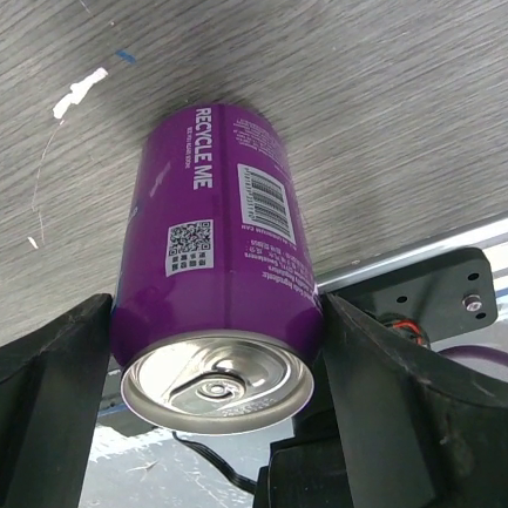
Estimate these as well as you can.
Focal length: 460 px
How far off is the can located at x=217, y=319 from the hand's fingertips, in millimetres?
Around 39 mm.

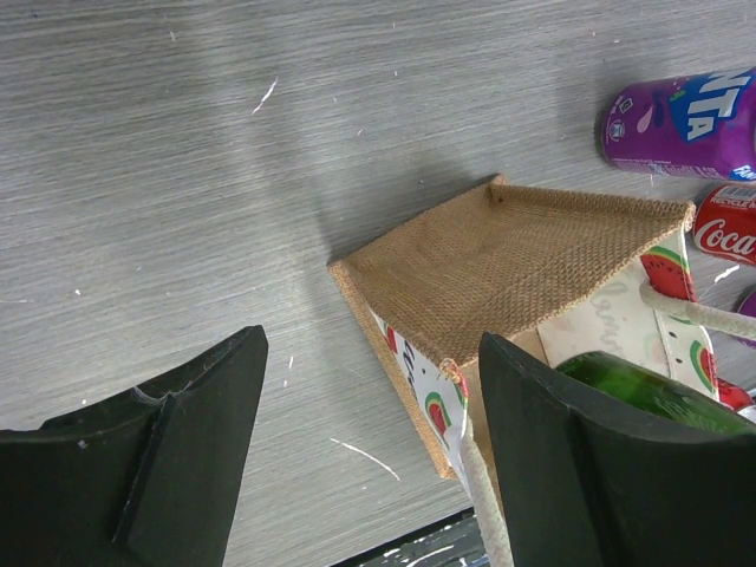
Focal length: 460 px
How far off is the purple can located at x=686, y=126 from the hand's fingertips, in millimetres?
Around 257 mm.

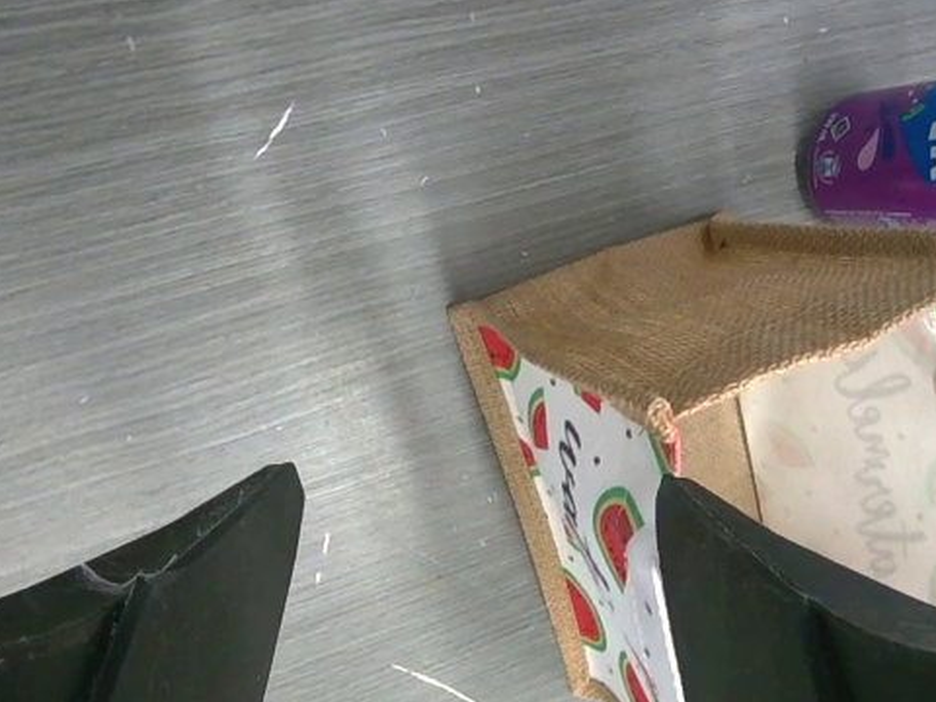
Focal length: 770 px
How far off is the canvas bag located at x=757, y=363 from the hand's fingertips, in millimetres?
Around 102 mm.

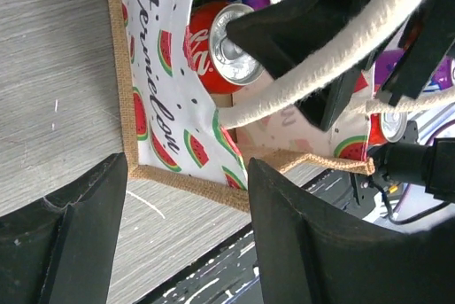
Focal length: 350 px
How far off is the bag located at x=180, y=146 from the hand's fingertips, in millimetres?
Around 86 mm.

